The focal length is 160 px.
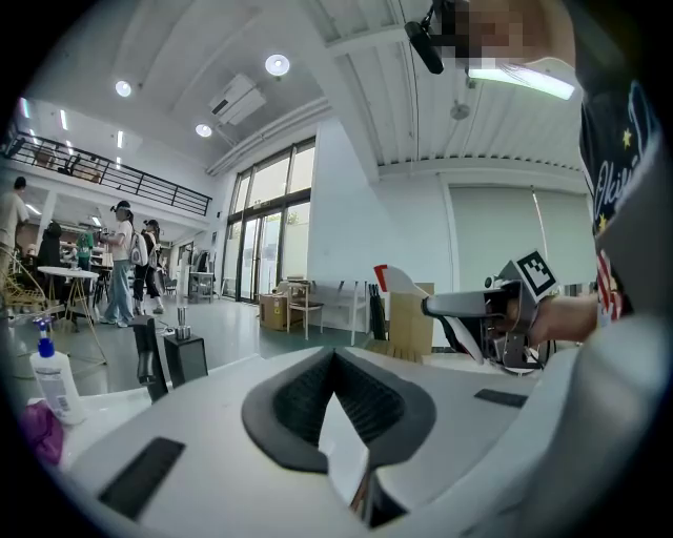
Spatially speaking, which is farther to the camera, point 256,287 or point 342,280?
point 256,287

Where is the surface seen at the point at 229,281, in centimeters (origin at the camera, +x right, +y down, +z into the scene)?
(-310.4, 51.0, 423.3)

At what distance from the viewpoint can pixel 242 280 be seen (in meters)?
3.98

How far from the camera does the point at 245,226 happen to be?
4131 millimetres

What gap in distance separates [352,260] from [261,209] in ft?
9.68

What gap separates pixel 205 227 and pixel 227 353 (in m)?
5.14

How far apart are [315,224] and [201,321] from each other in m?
2.51

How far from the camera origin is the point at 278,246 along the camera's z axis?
11.490 ft

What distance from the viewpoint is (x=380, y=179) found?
92.23 inches

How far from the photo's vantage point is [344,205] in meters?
2.59

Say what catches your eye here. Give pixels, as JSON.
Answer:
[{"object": "squeegee", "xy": [390, 281]}]

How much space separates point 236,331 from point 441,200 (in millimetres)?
3412

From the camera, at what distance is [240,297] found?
3933 millimetres

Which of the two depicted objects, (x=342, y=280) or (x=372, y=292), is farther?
(x=342, y=280)

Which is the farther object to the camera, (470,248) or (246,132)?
(246,132)

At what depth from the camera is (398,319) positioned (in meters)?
1.98

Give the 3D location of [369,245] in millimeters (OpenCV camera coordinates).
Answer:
(540, -284, 2345)

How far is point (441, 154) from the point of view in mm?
1837
